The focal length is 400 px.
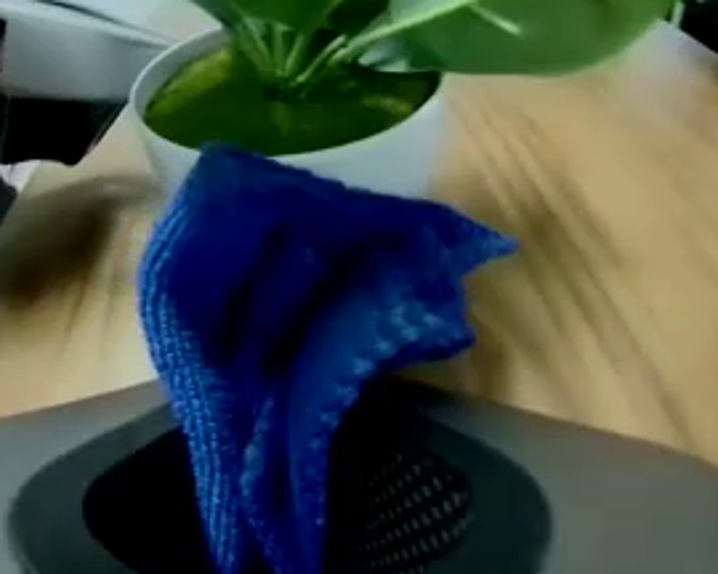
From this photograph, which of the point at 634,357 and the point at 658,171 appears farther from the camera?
the point at 658,171

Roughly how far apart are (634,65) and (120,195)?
0.40 m

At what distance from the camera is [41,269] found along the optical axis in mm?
164

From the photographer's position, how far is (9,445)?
57 mm

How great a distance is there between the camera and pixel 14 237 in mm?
174

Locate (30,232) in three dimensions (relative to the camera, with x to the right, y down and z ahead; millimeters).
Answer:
(-179, -20, 177)

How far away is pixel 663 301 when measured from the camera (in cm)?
15.6

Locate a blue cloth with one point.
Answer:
(285,330)

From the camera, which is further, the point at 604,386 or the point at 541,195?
the point at 541,195

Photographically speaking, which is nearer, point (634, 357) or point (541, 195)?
point (634, 357)

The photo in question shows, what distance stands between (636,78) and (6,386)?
0.43 m

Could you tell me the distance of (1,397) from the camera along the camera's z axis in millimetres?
129

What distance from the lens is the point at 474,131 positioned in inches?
8.79

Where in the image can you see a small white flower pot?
(301, 128)

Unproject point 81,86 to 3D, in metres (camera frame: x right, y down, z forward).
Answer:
(-0.104, -0.071, 0.115)

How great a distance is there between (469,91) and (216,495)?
265 mm

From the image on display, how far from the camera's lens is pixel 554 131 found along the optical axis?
0.726 ft

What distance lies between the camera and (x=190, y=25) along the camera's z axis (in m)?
0.34

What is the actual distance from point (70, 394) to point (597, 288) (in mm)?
212
